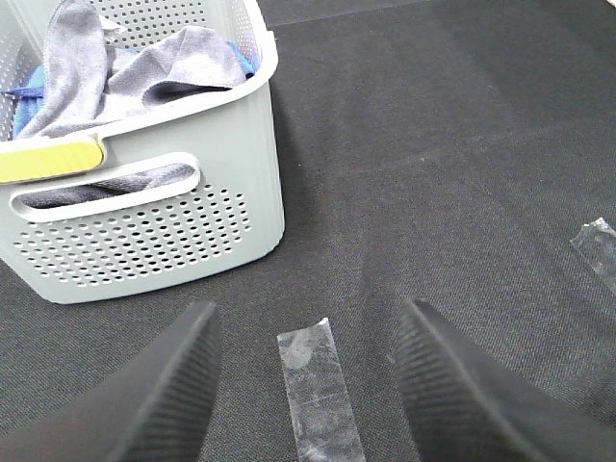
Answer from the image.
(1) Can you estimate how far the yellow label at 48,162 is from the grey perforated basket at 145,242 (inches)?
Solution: ~4.1 in
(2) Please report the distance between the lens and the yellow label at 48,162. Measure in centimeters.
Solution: ~27.8 cm
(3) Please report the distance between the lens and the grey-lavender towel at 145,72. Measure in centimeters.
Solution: ~49.1 cm
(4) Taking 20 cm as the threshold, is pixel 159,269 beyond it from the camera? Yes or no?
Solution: yes
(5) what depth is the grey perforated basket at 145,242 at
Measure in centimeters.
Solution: ~36.5 cm
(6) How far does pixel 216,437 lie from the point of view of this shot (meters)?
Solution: ~0.342 m
